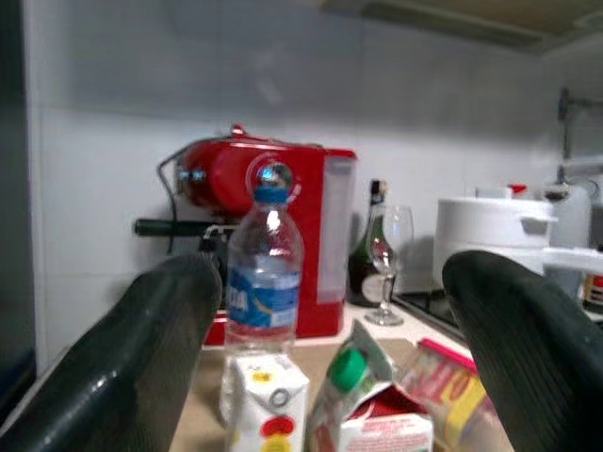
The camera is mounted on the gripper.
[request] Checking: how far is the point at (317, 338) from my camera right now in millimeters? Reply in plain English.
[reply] Its depth is about 547 mm.
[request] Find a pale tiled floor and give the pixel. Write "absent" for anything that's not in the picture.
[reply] absent
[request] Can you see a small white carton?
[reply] yes
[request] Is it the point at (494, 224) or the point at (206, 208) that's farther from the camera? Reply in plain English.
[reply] I'd go with the point at (494, 224).
